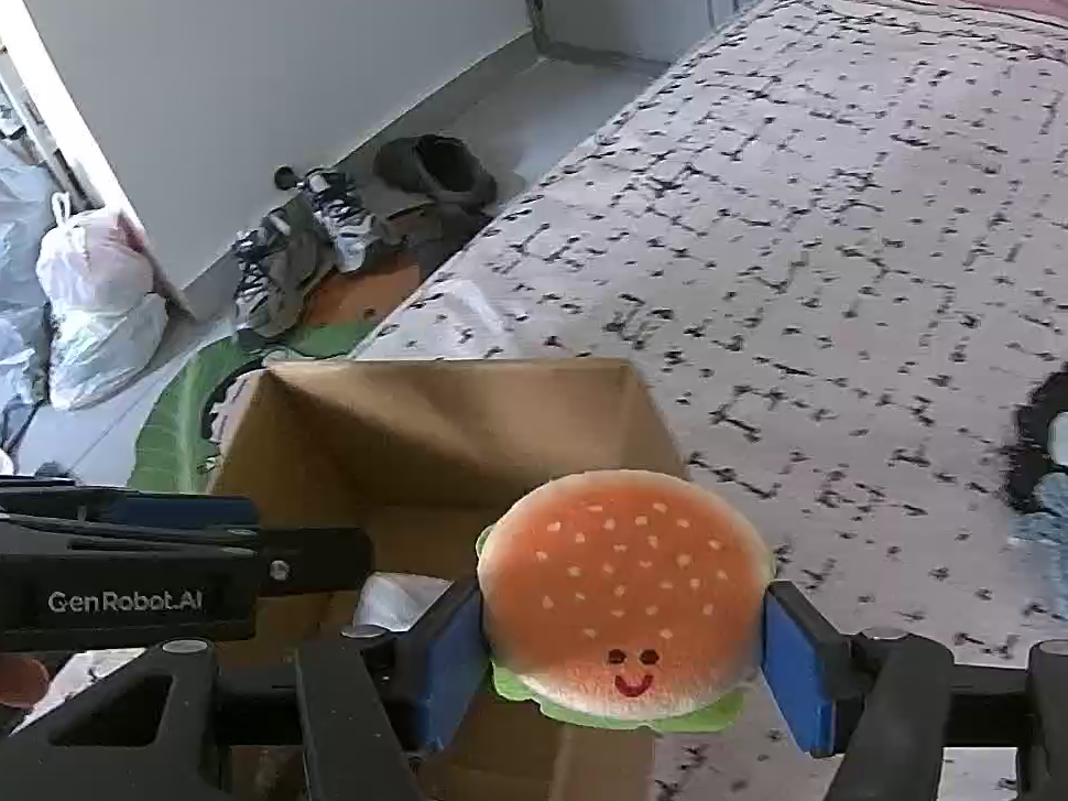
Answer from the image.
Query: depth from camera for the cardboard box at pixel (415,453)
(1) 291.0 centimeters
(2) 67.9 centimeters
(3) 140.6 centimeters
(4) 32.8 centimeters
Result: (4) 32.8 centimeters
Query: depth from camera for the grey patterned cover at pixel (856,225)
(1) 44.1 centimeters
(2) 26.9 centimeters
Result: (1) 44.1 centimeters
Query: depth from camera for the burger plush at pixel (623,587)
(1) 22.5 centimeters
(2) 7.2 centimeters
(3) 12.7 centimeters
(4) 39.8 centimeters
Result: (3) 12.7 centimeters
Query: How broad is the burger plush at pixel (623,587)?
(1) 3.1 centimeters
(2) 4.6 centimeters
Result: (2) 4.6 centimeters
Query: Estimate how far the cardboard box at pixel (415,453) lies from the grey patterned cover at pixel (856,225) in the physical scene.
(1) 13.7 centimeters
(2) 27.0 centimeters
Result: (2) 27.0 centimeters
